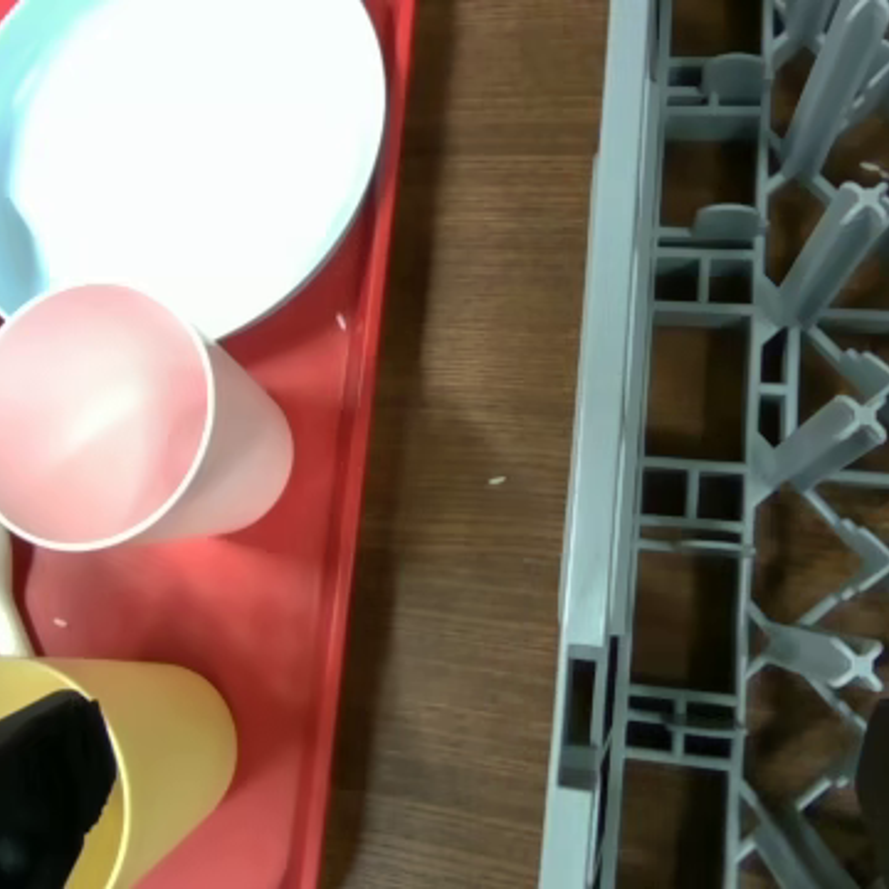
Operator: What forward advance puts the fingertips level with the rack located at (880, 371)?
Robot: Around 15.2 cm.
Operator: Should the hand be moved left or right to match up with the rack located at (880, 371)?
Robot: Right.
